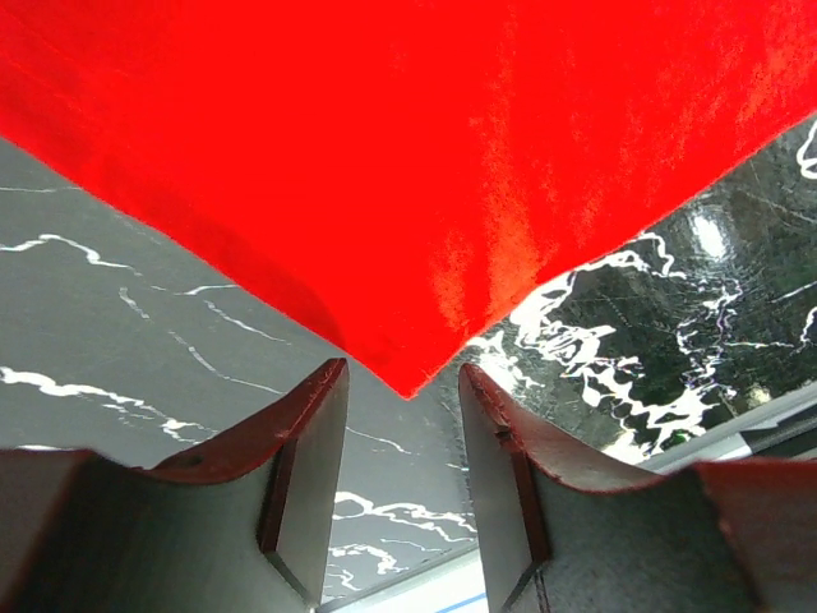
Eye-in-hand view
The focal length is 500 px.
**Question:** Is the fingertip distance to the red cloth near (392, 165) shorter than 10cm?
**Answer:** Yep.

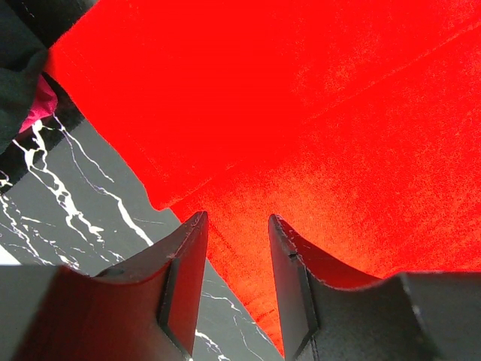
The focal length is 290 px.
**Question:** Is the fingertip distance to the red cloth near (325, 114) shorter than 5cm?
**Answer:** Nope.

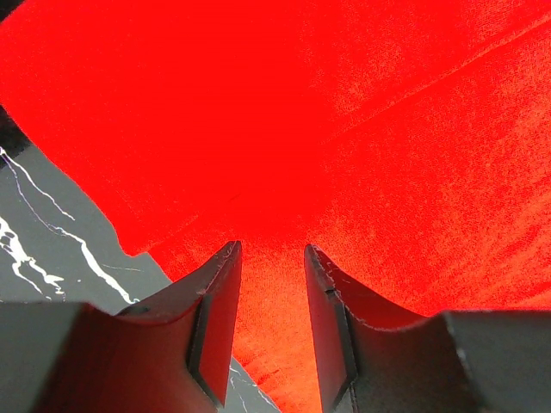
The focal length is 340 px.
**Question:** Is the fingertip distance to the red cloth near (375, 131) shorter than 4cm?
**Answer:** Nope.

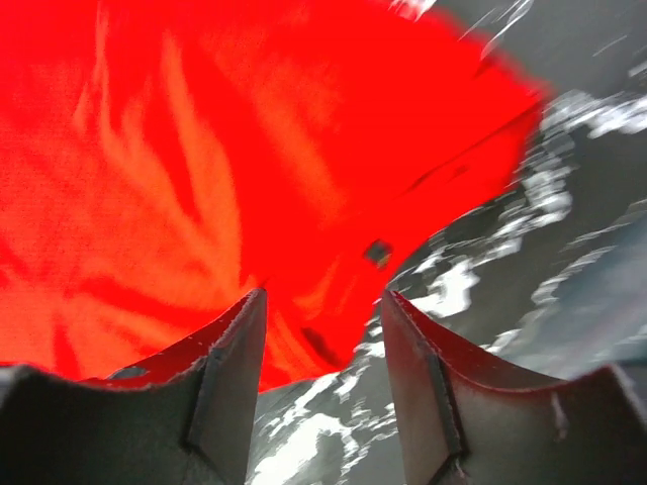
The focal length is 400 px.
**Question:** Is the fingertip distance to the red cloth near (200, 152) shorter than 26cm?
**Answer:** Yep.

